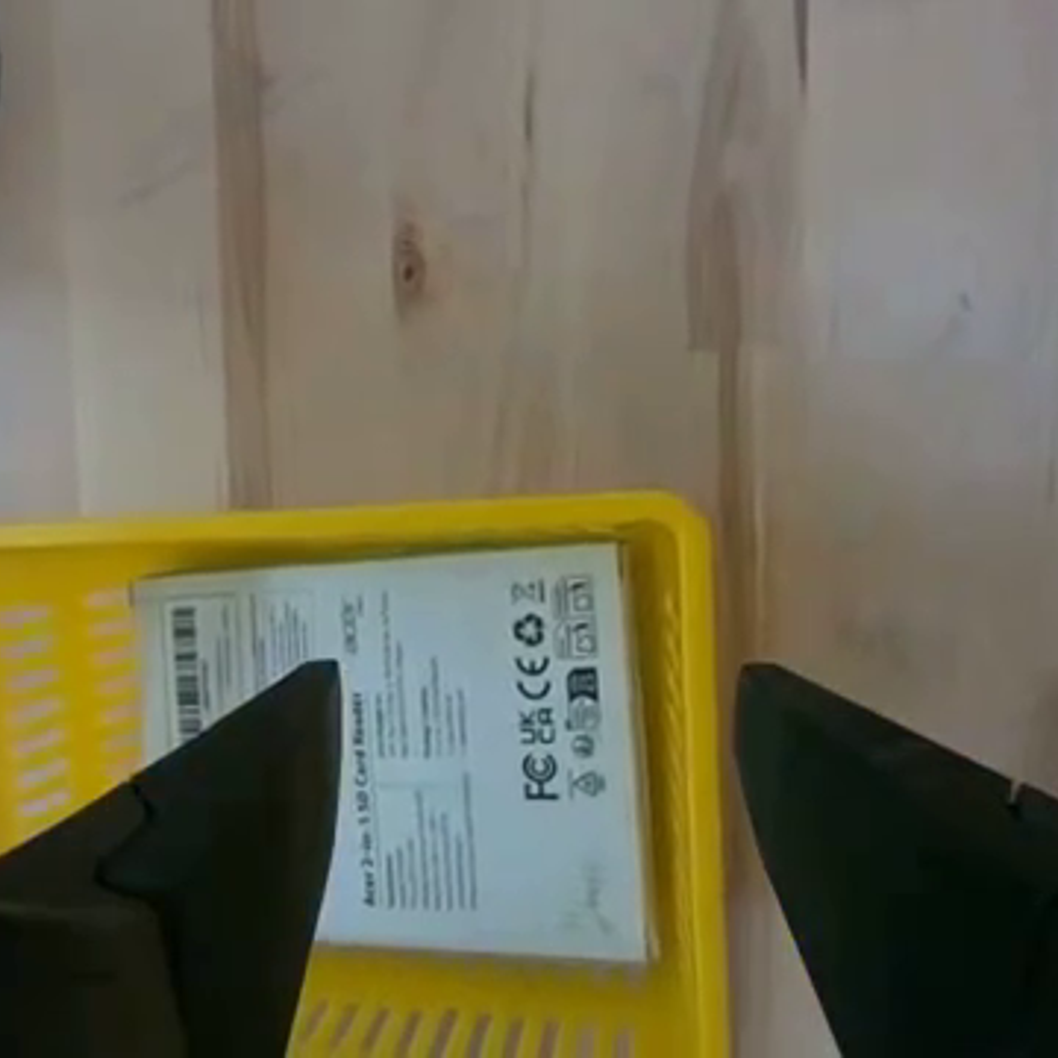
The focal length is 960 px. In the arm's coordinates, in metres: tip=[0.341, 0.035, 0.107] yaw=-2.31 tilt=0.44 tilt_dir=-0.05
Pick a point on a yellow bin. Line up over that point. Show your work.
Yellow bin: at (30, 618)
Where the gripper would land: (629, 628)
Error right in the image: about -0.125 m
Error up in the image: about 0.002 m
Image right, in the arm's axes = (cos(yaw), sin(yaw)) = (cos(-2.31), sin(-2.31)) = (-0.674, -0.739)
Image up, in the arm's axes = (-sin(yaw), cos(yaw)) = (0.739, -0.674)
Move = error right * image right + error up * image up = -0.125 * (-0.674, -0.739) + 0.002 * (0.739, -0.674) = (0.086, 0.091) m
Target = tip + move = (0.341, 0.035) + (0.086, 0.091) = (0.427, 0.126) m
Distance to move = sqrt(0.086^2 + 0.091^2) = 0.125 m
Lined up before the move (within 0.02 m)? 0.125 >= 0.02, so no
